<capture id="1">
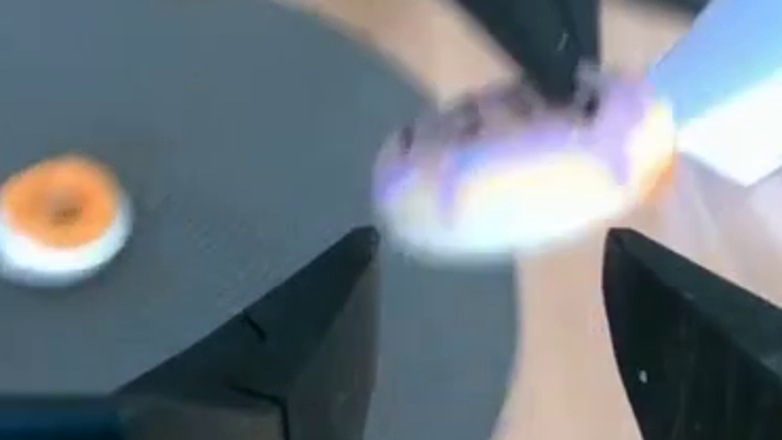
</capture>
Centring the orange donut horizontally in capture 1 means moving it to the right.
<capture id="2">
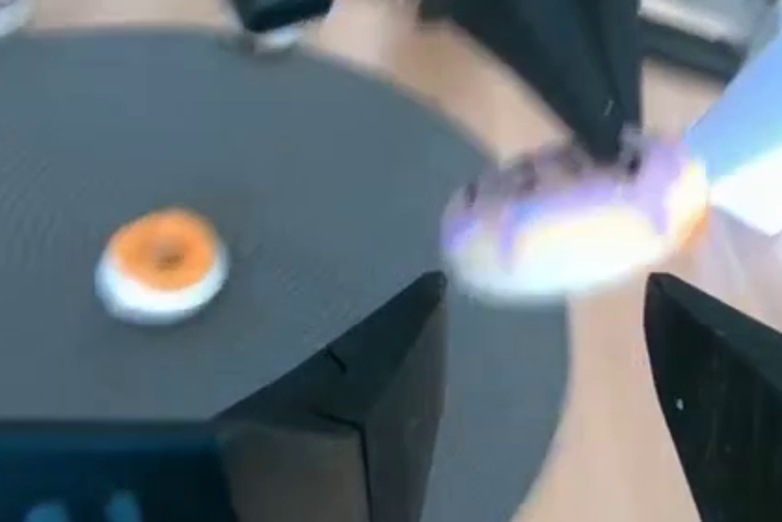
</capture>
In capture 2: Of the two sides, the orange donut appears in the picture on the left.
